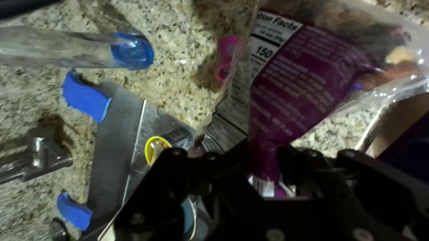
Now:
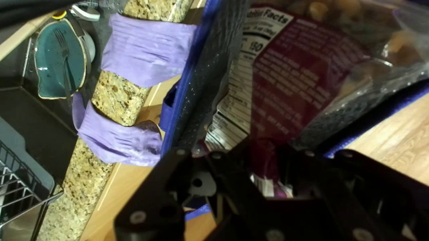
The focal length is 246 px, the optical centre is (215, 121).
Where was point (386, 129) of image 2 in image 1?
out of view
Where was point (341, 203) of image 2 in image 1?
on the gripper
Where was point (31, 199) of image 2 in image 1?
out of view
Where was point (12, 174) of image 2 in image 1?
out of view
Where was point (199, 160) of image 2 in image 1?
on the gripper
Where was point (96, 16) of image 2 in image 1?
hidden
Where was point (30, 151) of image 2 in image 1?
out of view
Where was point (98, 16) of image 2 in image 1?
hidden
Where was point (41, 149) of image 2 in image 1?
out of view
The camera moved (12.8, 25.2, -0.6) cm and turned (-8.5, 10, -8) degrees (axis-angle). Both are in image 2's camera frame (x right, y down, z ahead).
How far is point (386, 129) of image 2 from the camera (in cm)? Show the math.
Match in image 1: out of view, so can't triangulate
Depth by eye ≈ 106.2 cm
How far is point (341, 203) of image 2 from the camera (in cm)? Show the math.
Match in image 1: it moves with the camera, so can't triangulate
Depth by eye ≈ 8.5 cm
